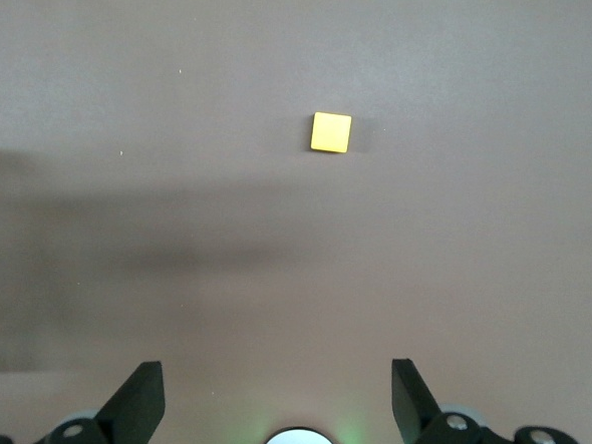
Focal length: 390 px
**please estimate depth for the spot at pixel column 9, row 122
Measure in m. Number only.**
0.594

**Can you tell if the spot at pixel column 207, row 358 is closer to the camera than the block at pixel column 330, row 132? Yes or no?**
no

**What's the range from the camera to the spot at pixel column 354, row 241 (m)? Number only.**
0.617

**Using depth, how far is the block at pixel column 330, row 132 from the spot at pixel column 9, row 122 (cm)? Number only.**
48.7

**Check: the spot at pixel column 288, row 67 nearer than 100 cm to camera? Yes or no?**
yes

